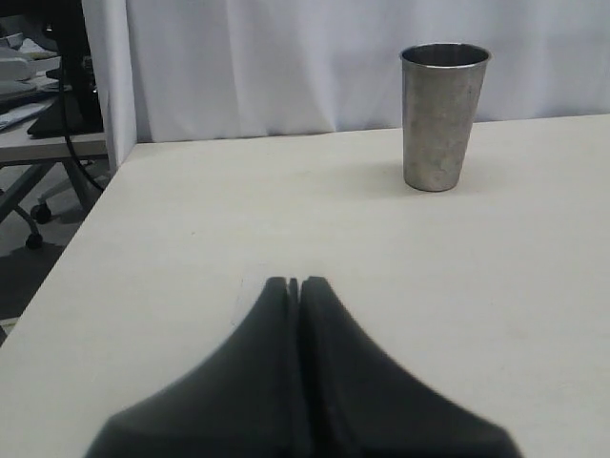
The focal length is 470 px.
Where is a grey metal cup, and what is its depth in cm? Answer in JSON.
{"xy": [443, 73], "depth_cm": 44.3}
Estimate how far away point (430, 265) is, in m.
0.422
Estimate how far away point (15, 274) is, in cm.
179.9
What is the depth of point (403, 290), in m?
0.397
